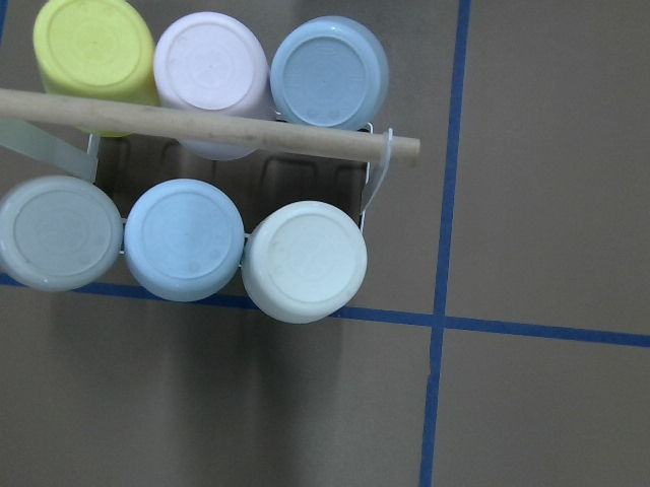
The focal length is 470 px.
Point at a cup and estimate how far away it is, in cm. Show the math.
Pixel: (306, 258)
Edge pixels: (254, 302), (354, 222)
Size in the image = √((354 - 254)² + (302 - 222)²) = 128 px
True size ≈ 6.6 cm
Depth = focal length · true size / size in the image = 470 · 6.6 / 128 = 24.2 cm
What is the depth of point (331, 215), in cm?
23.4
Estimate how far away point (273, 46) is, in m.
0.403
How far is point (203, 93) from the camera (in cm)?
23.8
